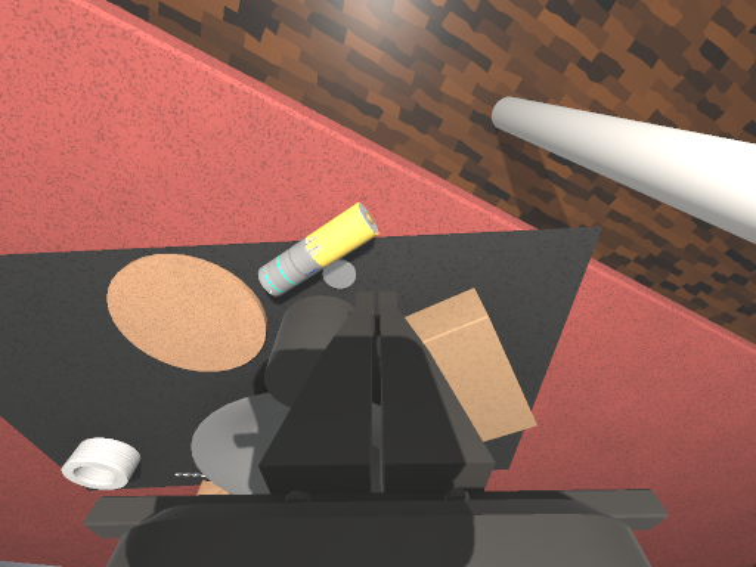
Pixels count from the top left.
Q1. So is the cylinder at (x=303, y=344) left of the fingers, or right of them?
A1. left

Q2. Give the straight-line distance between the roll of tape at (x=105, y=458) and the tool tip. Use cm. Round it.
A2. roughly 28 centimetres

Q3. How far is the point at (x=18, y=11) beyond where the jaws currently end, along the gripper axis, in cm? Round it.
A3. roughly 4 centimetres

Q4. Should the jaws be shifted right to match up with the point at (x=114, y=436)? Return a boolean.
A4. false

Q5. What advance is still needed to bring the fingertips level with the point at (x=73, y=169), in cm? Round it.
A5. roughly 4 centimetres

